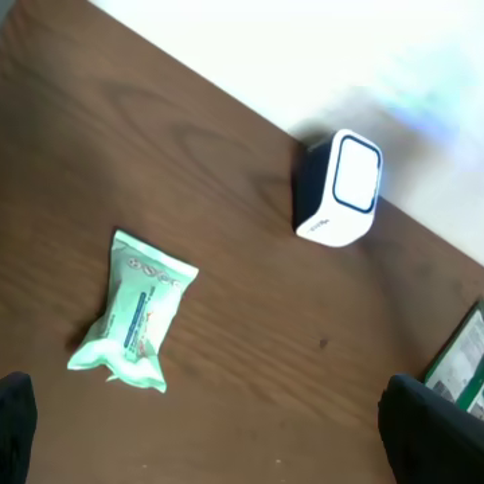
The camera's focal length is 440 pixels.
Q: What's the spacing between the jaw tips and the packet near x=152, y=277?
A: 0.295 metres
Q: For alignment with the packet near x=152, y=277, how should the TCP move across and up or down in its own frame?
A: 0.046 metres to the left, then 0.126 metres down
